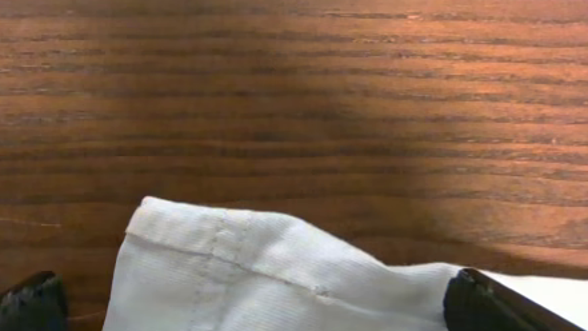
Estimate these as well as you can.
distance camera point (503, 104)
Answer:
~12.5 centimetres.
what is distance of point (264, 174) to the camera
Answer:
~10.9 centimetres.
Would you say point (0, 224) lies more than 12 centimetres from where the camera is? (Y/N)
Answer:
N.
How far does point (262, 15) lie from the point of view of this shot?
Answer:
~11.3 centimetres.
